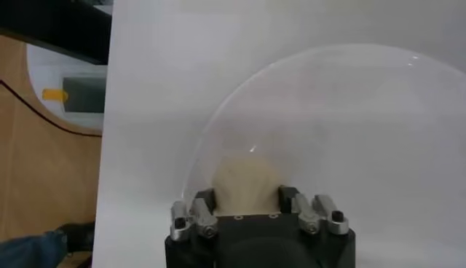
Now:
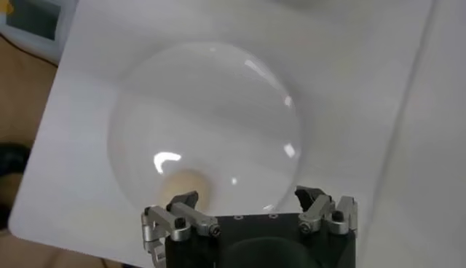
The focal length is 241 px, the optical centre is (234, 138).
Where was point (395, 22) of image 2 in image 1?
out of view
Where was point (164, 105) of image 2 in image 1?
hidden
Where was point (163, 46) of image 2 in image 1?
[234, 83]
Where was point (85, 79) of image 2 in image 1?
[138, 164]
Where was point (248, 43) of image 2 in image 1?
[365, 36]
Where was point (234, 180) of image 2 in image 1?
out of view
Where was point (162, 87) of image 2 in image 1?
[250, 147]
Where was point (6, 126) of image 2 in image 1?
[84, 207]
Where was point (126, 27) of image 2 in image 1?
[175, 73]
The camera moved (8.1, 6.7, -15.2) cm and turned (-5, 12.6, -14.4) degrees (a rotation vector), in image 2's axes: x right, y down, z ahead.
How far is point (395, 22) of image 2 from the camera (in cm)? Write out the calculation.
In image 1: out of view, so can't triangulate
Depth by eye ~ 44.7 cm
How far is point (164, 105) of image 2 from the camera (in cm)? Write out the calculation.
In image 1: hidden, so can't triangulate
Depth by eye ~ 39.6 cm
